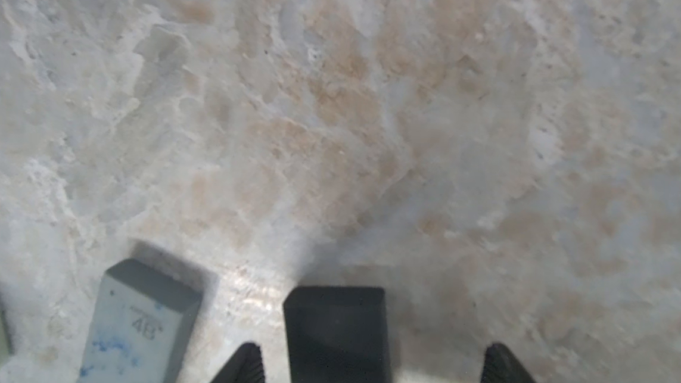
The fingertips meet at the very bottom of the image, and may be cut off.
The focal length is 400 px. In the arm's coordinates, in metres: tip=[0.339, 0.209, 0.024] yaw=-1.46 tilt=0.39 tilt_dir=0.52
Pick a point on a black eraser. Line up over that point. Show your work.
Black eraser: at (338, 326)
Going straight down, the gripper lands at: (379, 363)
Gap right in the image ≈ -0.010 m
Gap up in the image ≈ 0.008 m
Image right, in the arm's axes = (cos(yaw), sin(yaw)) = (cos(-1.46), sin(-1.46)) = (0.111, -0.994)
Image up, in the arm's axes = (-sin(yaw), cos(yaw)) = (0.994, 0.111)
Move = gap right · image right + gap up · image up = -0.010 · (0.111, -0.994) + 0.008 · (0.994, 0.111) = (0.007, 0.011) m
Target = tip + move = (0.339, 0.209) + (0.007, 0.011) = (0.346, 0.220) m
Length of the move = √(0.007² + 0.011²) = 0.013 m
Lined up already (within 0.02 m)? 0.013 < 0.02, so yes
